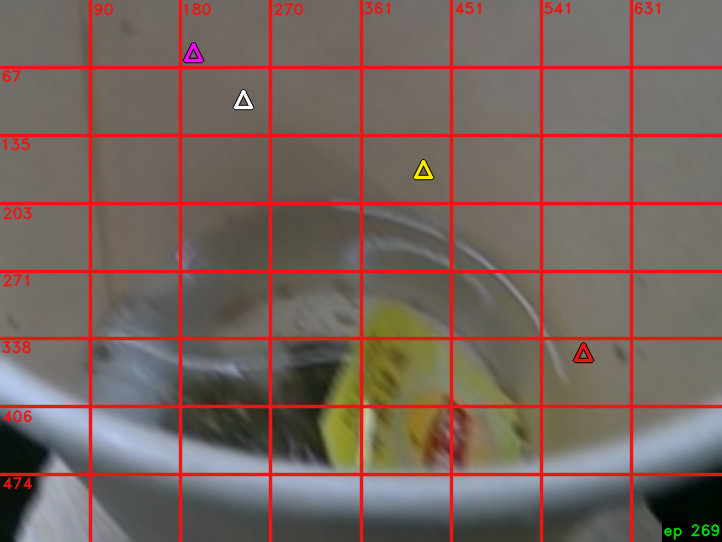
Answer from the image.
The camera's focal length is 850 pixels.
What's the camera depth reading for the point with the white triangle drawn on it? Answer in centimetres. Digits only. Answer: 10.9
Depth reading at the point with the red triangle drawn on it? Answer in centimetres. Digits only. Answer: 10.3
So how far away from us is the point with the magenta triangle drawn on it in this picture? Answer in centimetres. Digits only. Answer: 9.9
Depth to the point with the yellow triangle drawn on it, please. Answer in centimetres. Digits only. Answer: 12.1
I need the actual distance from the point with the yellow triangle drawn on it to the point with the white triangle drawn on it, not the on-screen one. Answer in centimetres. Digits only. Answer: 2.8
